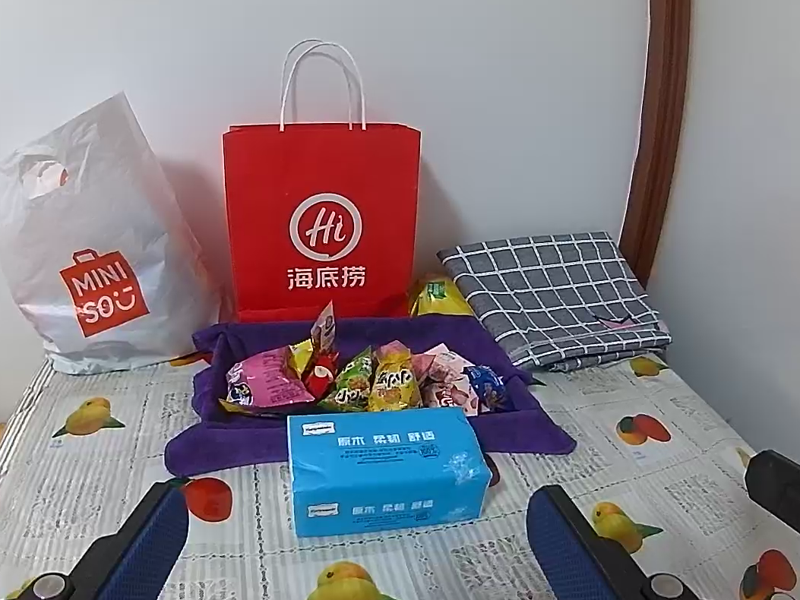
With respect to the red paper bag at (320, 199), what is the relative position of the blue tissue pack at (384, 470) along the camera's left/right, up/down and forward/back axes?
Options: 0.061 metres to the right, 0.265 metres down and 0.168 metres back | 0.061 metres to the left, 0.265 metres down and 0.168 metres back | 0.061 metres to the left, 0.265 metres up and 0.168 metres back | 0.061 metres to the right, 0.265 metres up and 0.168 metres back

0.061 metres to the right, 0.265 metres down and 0.168 metres back

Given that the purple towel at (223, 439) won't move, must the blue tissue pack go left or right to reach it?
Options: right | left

left

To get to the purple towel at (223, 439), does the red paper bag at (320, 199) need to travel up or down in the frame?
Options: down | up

down

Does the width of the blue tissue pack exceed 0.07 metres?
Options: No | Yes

Yes

